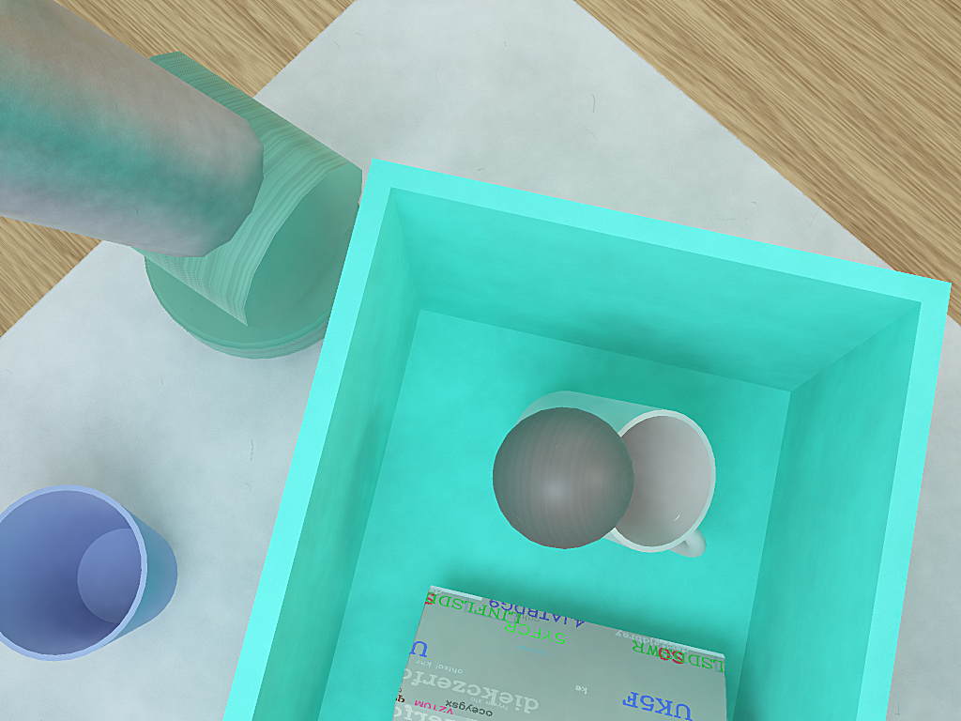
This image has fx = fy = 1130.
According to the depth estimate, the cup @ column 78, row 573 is 681 mm from the camera.
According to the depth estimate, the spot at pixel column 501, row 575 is 680 mm from the camera.
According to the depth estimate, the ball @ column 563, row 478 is 502 mm from the camera.
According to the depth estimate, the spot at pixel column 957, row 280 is 1427 mm from the camera.
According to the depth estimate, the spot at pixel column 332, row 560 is 580 mm from the camera.
